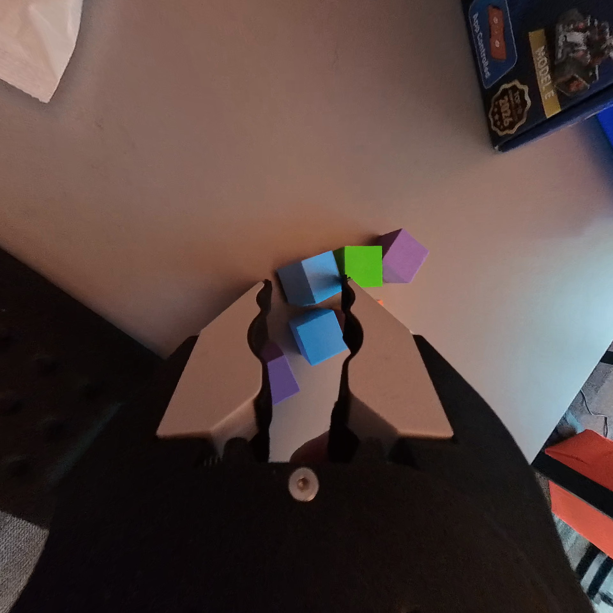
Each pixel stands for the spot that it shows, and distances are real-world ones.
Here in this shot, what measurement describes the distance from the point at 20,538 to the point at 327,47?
52.64 inches

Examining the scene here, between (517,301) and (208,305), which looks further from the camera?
(517,301)

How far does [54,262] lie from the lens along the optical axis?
135 millimetres

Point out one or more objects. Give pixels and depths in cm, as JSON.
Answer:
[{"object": "grey table", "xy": [232, 149], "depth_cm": 15.4}]

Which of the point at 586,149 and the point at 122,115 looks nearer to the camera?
the point at 122,115

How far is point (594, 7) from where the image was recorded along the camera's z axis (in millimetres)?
127

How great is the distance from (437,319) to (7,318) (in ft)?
0.837

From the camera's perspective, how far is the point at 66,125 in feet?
0.433

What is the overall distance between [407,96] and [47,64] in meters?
0.202

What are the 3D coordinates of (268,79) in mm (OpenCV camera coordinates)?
(-23, -137, 155)

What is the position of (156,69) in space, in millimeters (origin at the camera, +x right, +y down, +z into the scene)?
(-82, -129, 140)

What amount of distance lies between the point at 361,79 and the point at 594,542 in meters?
1.993

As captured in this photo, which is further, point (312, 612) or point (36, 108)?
point (36, 108)

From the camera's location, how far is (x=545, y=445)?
129.0cm

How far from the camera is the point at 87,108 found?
0.134 m

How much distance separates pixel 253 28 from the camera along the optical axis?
0.151 metres

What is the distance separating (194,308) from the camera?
15.6 centimetres

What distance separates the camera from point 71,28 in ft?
0.395
